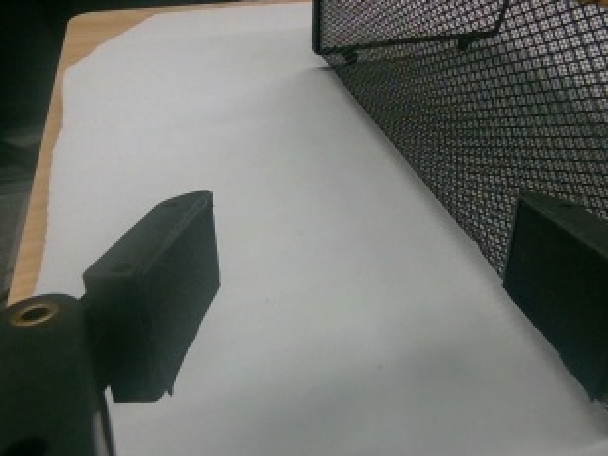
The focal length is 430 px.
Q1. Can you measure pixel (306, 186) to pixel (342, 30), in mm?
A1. Looks like 156 mm.

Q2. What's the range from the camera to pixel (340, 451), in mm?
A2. The camera is 139 mm from pixel (340, 451).

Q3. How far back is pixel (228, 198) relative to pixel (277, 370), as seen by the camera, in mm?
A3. That's about 69 mm.

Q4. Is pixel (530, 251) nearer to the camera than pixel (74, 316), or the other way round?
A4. pixel (74, 316)

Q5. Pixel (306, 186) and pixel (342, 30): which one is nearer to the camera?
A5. Pixel (306, 186).

